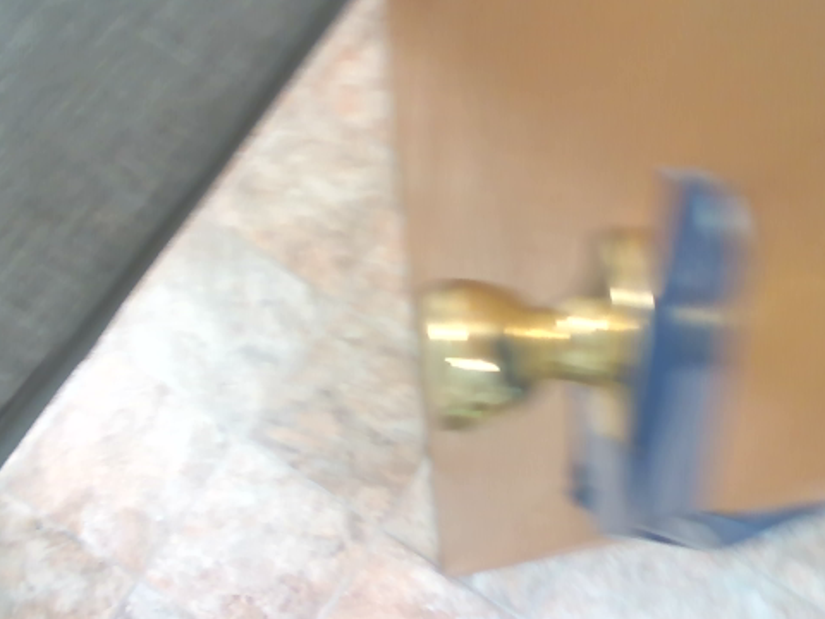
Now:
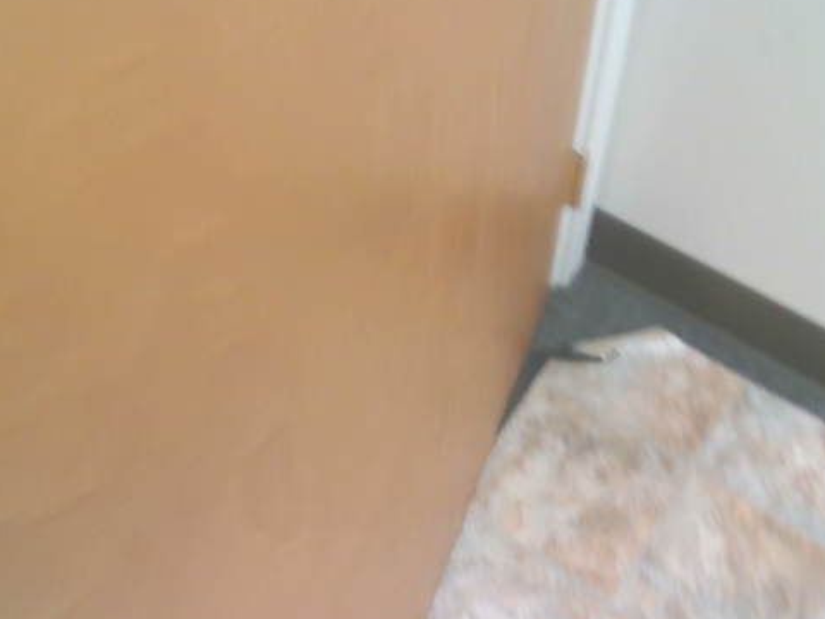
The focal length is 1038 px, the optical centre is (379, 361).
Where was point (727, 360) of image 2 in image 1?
out of view
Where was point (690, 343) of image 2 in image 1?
out of view
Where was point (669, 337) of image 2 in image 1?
out of view
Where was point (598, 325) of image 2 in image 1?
out of view
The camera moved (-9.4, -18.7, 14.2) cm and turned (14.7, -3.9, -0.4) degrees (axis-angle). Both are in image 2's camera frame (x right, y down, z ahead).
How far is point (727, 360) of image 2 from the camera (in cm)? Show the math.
Match in image 1: out of view, so can't triangulate
Depth ≈ 135.0 cm
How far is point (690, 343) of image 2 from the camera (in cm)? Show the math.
Match in image 1: out of view, so can't triangulate
Depth ≈ 136.3 cm
